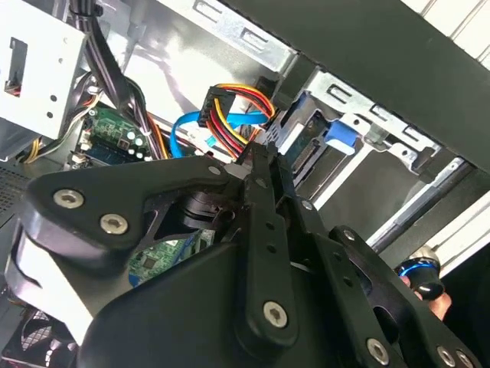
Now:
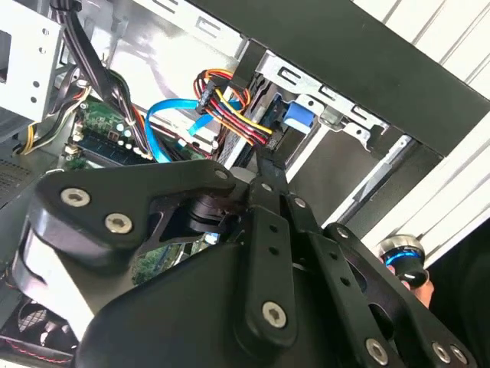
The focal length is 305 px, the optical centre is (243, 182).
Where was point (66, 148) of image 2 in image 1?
[74, 157]
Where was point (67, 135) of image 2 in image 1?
[74, 142]
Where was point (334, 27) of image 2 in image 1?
[396, 43]
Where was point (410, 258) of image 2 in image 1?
[426, 270]
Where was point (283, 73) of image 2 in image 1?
[333, 90]
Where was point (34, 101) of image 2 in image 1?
[50, 116]
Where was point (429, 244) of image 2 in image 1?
[445, 255]
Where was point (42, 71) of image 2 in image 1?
[61, 84]
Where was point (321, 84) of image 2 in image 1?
[373, 103]
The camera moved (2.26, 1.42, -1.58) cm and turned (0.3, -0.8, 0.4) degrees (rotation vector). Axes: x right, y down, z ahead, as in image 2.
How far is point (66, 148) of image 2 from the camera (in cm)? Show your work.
Same point in image 1: (74, 157)
Lens distortion: small
With the camera's turn undone = (74, 157) rotated by (-0.3, 0.8, -0.4) degrees = (79, 160)
Shift in x = 79 - 66 = 13 px
Pixels from centre = 79 - 243 = -164 px
Depth = (focal length · move right - pixels from centre · move ahead) / shift = (305 · 2.26 - (-164) · (-1.58)) / 13 = (689.3 - 259.12) / 13 = 430.18 / 13 = 33.1 cm
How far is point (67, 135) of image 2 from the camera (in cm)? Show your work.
Same point in image 1: (74, 142)
Lens distortion: small
With the camera's turn undone = (74, 142) rotated by (-0.3, 0.8, -0.4) degrees = (79, 145)
Shift in x = 79 - 67 = 12 px
Pixels from centre = 79 - 243 = -164 px
Depth = (focal length · move right - pixels from centre · move ahead) / shift = (305 · 2.26 - (-164) · (-1.58)) / 12 = (689.3 - 259.12) / 12 = 430.18 / 12 = 35.8 cm
